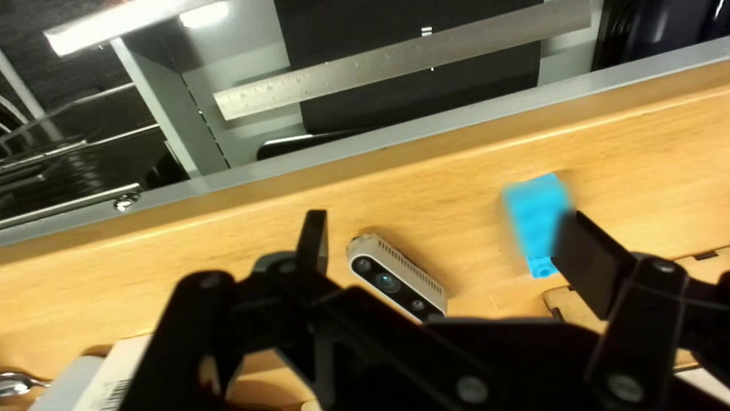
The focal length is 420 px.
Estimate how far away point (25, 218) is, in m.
0.399
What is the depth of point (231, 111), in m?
0.378
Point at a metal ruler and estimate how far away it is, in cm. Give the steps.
Pixel: (518, 27)
Edge pixels: (400, 43), (408, 73)
Size in the image = √((408 − 400)² + (73 − 43)²) = 31 px
Physical size ≈ 2.5 cm
Depth = focal length × physical size ÷ size in the image = 420 × 2.5 ÷ 31 = 33.9 cm
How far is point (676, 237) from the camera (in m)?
0.311
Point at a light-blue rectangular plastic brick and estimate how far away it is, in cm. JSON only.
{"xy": [536, 198], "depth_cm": 26.6}
